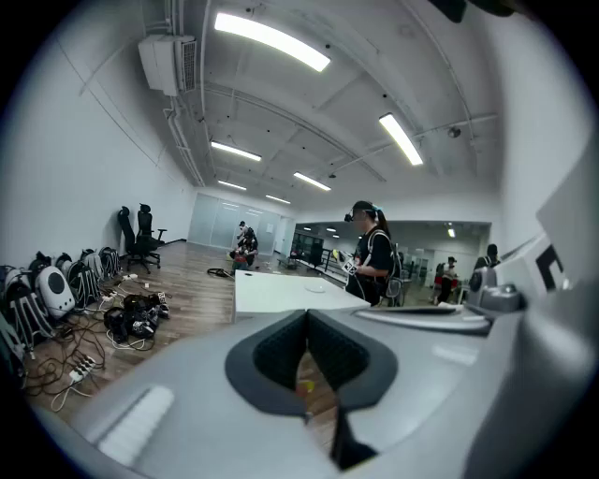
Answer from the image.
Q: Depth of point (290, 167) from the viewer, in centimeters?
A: 418.9 centimeters.
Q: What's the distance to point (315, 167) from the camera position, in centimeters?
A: 394.3 centimeters.
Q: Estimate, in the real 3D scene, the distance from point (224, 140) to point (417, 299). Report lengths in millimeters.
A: 6837 millimeters.
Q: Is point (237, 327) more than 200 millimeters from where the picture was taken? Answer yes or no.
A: No.
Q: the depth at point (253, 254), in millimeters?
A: 3457 millimeters.
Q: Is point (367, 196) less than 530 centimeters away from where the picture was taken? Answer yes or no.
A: Yes.
